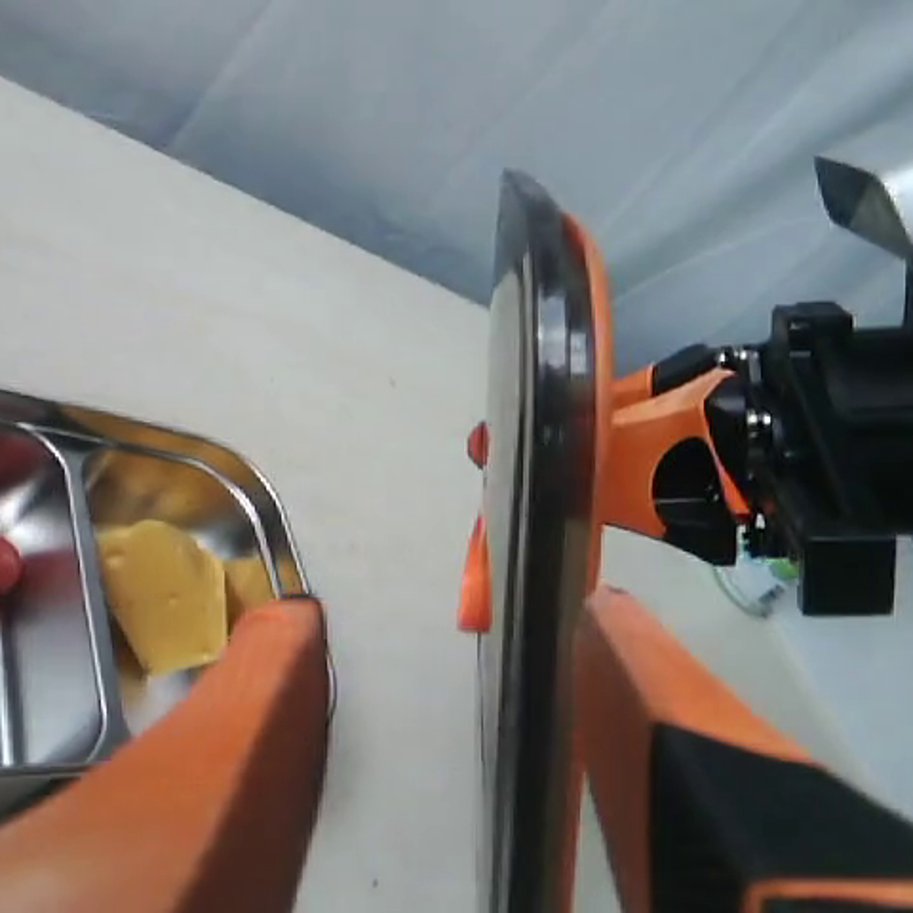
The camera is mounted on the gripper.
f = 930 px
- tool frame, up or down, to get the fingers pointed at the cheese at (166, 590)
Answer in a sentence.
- To aim directly at the cheese at (166, 590), the end effector must shift, in its own frame, down.
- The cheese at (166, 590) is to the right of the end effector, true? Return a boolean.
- false
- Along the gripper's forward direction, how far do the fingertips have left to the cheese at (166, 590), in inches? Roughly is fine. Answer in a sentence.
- Along where the gripper points, the separation between its tips and the cheese at (166, 590) is 9 in.
